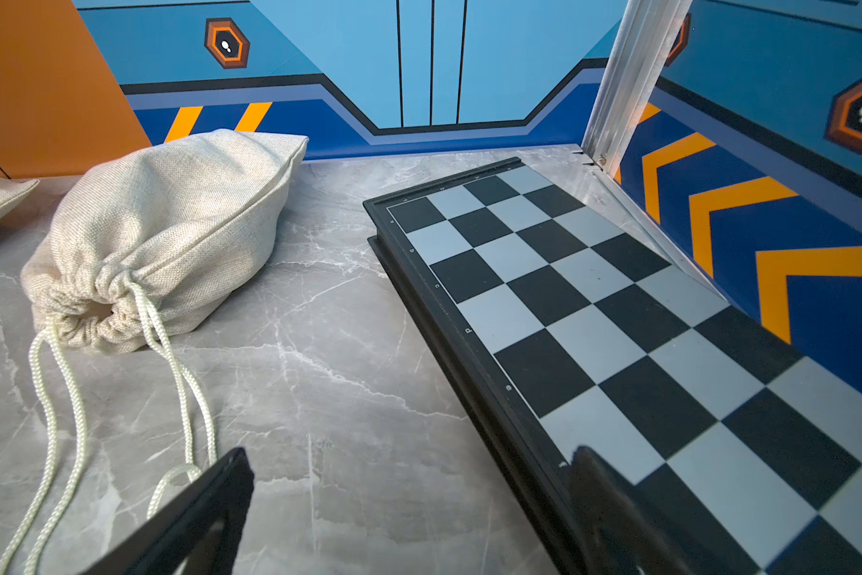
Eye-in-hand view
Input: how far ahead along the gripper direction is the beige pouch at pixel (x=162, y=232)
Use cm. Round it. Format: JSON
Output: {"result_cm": 12}
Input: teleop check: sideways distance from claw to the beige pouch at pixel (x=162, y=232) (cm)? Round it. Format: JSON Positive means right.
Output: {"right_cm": -15}
